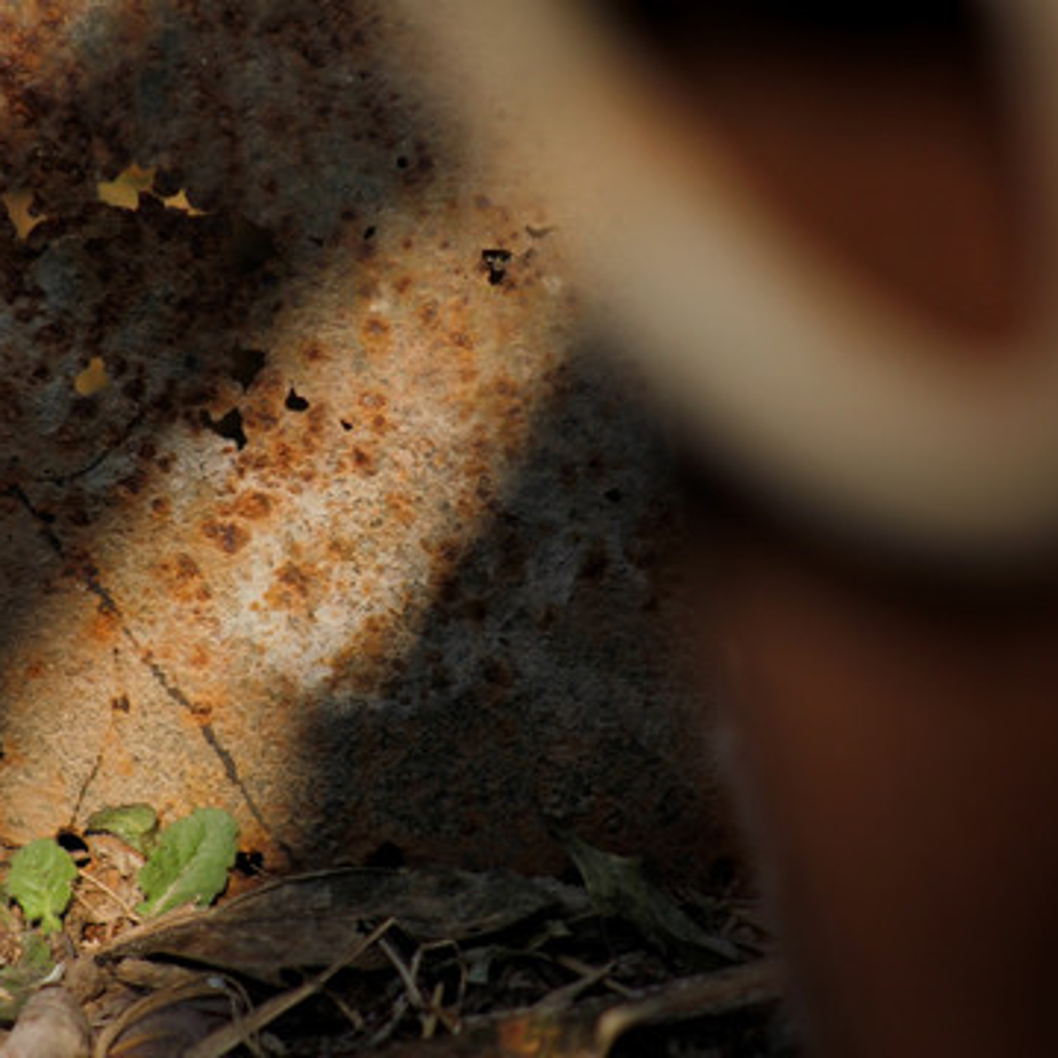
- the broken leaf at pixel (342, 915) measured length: 0.07 m.
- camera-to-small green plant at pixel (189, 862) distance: 0.35 m.
